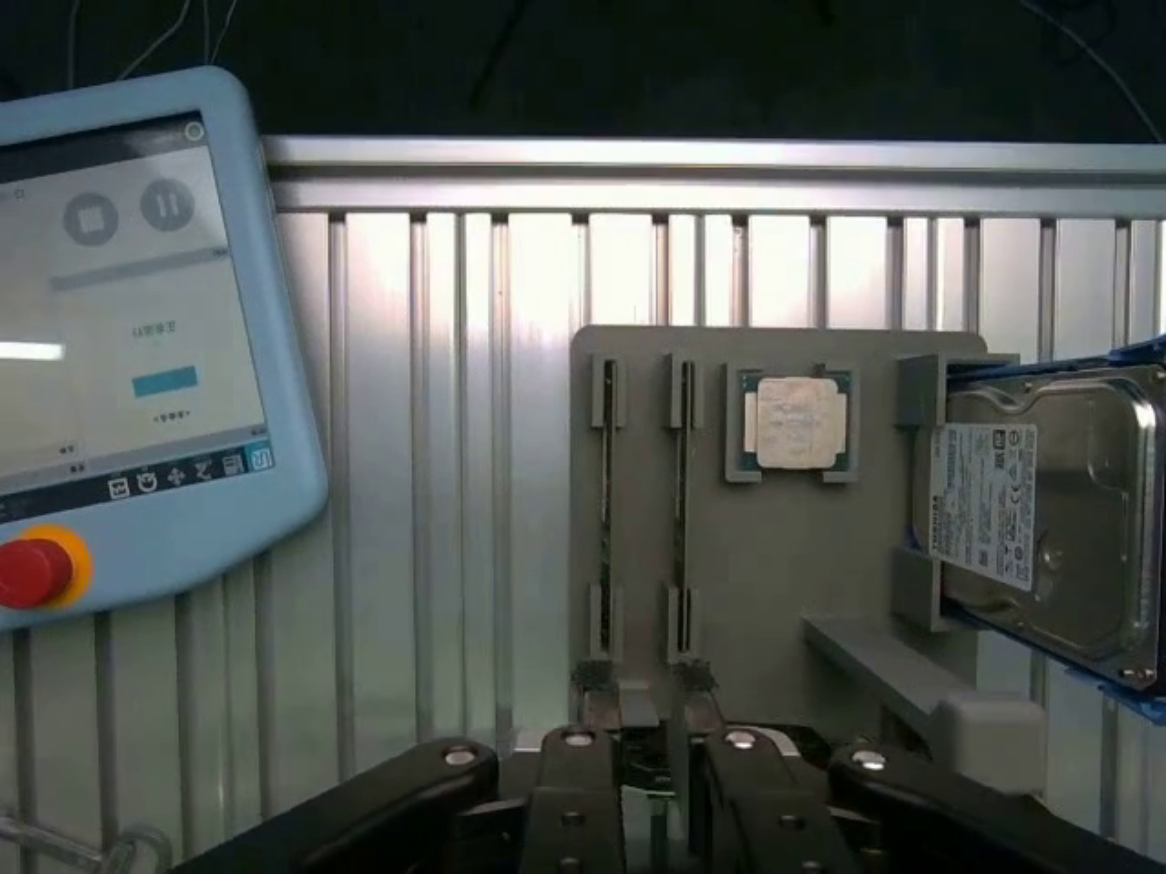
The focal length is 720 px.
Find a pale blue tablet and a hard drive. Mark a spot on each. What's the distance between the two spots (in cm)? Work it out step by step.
Pale blue tablet: pixel (159, 441), depth: about 31.9 cm
Hard drive: pixel (1039, 481), depth: about 25.8 cm
Difference in the image plane: about 35.5 cm
Depth difference = 31.9 - 25.8 = 6.1 cm
Total distance = sqrt(difference in the image plane^2 + depth difference^2) = sqrt(35.5^2 + 6.1^2) = 36.0 cm
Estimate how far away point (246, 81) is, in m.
1.152
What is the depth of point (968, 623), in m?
0.320
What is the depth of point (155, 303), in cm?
32.0
